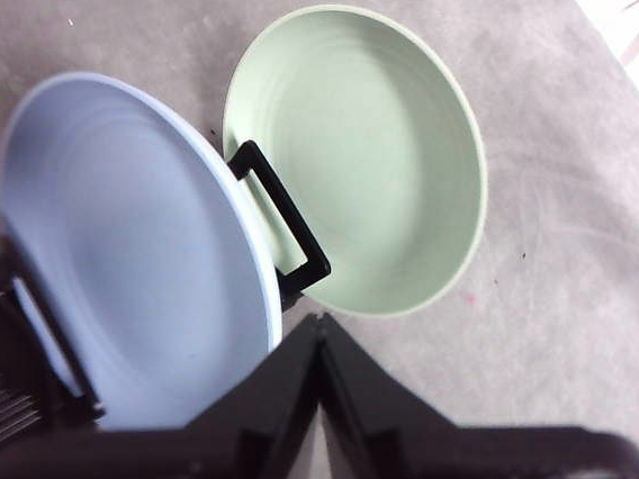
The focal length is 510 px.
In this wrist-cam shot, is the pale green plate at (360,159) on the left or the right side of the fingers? Right
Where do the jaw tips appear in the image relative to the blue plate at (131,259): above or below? Below
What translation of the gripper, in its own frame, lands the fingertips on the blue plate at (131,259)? 10.2 centimeters to the left, 4.3 centimeters down and 14.9 centimeters forward
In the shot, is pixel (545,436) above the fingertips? No
